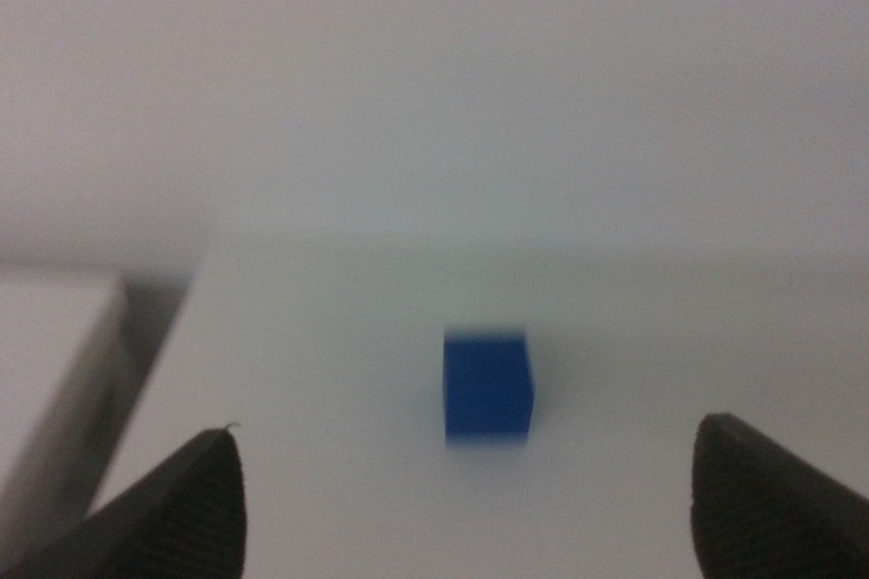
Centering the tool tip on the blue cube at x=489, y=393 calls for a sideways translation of 2.2 cm right.
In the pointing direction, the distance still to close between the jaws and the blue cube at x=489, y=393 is 26.6 cm.
